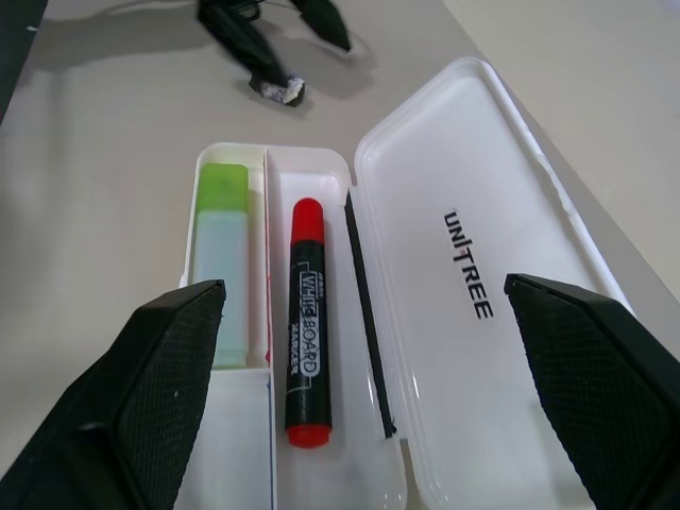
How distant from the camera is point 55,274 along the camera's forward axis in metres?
0.201

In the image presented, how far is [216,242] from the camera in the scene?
0.671 feet

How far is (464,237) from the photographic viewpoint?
0.183m

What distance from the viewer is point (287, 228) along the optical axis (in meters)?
0.233

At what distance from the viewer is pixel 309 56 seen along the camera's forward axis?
0.358 metres

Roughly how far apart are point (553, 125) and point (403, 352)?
279 millimetres

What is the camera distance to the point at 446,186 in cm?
19.9

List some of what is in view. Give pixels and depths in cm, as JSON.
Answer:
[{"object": "lime-green marker", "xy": [222, 267], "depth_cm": 19.9}]

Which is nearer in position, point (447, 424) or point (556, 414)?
point (556, 414)

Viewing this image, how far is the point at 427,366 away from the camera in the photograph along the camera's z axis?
6.87 inches

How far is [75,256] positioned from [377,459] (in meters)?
0.174

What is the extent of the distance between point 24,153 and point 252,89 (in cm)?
15.5

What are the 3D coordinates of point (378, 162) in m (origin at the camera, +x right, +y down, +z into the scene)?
(0.026, -0.053, 0.242)

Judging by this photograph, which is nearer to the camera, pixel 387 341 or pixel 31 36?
pixel 387 341

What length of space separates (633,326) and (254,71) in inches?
11.69

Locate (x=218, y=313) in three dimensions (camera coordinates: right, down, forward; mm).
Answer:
(-27, 14, 98)

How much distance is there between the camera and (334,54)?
0.367 meters

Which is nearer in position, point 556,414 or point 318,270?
point 556,414
